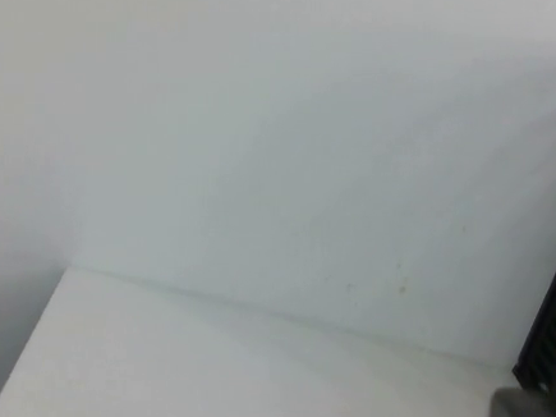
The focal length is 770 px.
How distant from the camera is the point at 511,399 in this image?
0.106 meters

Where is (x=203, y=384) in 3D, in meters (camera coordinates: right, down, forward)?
(-0.049, 0.116, 0.501)

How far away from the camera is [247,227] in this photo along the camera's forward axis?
0.583 metres

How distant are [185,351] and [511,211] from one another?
10.37 inches

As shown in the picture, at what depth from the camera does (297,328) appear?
0.621 m

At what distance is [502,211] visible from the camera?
0.588 meters

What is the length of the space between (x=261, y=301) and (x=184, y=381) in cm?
12.7

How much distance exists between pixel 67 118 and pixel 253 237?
0.530 feet

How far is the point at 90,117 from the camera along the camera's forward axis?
0.548 metres

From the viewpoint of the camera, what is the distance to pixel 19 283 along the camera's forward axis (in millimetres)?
596

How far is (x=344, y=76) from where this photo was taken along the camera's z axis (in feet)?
1.791

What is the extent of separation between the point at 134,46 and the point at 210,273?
179mm

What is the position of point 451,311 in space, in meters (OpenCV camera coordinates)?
(0.138, 0.082, 0.617)

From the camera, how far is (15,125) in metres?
0.548

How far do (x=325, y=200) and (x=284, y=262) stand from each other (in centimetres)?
5.9

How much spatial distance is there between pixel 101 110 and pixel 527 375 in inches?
15.31

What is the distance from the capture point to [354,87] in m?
0.549

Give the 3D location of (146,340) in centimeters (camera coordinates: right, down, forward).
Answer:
(-9.1, 9.2, 52.9)
